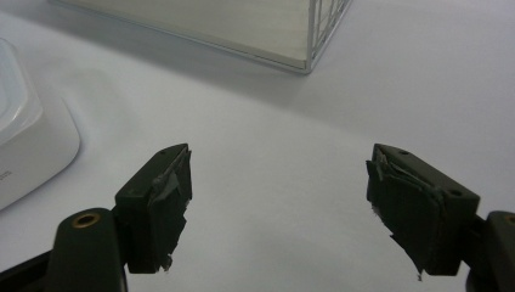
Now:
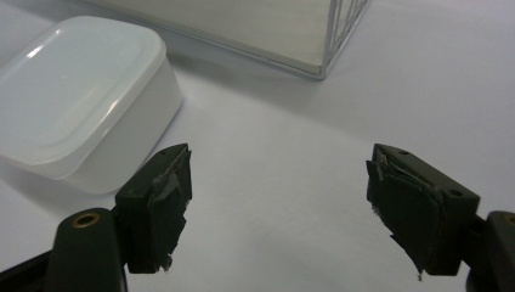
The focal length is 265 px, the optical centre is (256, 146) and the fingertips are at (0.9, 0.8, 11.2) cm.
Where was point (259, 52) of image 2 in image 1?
[245, 49]
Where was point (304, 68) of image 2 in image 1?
[289, 63]
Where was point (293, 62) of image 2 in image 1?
[278, 58]
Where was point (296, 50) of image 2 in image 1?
[281, 46]
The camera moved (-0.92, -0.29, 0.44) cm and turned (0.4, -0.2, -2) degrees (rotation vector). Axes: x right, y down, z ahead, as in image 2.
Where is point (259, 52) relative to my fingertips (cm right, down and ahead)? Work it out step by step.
Same point in image 1: (245, 49)
Lens distortion: small
With the camera's turn undone = (245, 49) rotated by (-0.4, 0.2, 2) degrees = (249, 51)
Shift in x = 249 - 259 = -10 px
Pixels from centre = 249 - 256 = -7 px
Depth = (focal length × move right - pixels from centre × move ahead) / shift = (265 × (-0.92) - (-7) × 0.44) / (-10) = (-243.8 - (-3.08)) / (-10) = -240.72 / (-10) = 24.1 cm
Right of the camera = (x - centre x) × depth / focal length = (259 - 256) × 24.1 / 265 = 0.3 cm
Down from the camera = (y - centre y) × depth / focal length = (52 - 146) × 24.1 / 265 = -8.5 cm
Offset = (right, down, depth) - fingertips = (0.3, -8.5, 24.1) - (0.9, 0.8, 11.2) = (-0.6, -9.3, 12.9) cm
If I closed now, would that point be between the fingertips? no
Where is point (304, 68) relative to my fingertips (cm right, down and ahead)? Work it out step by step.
Same point in image 1: (289, 63)
Lens distortion: small
With the camera's turn undone = (289, 63) rotated by (-0.4, 0.2, 2) degrees = (293, 66)
Shift in x = 293 - 304 = -11 px
Pixels from centre = 293 - 256 = 37 px
Depth = (focal length × move right - pixels from centre × move ahead) / shift = (265 × (-0.92) - 37 × 0.44) / (-11) = (-243.8 - 16.28) / (-11) = -260.08 / (-11) = 23.6 cm
Right of the camera = (x - centre x) × depth / focal length = (304 - 256) × 23.6 / 265 = 4.3 cm
Down from the camera = (y - centre y) × depth / focal length = (68 - 146) × 23.6 / 265 = -6.9 cm
Offset = (right, down, depth) - fingertips = (4.3, -6.9, 23.6) - (0.9, 0.8, 11.2) = (3.4, -7.7, 12.4) cm
If I closed now, would that point be between the fingertips? no
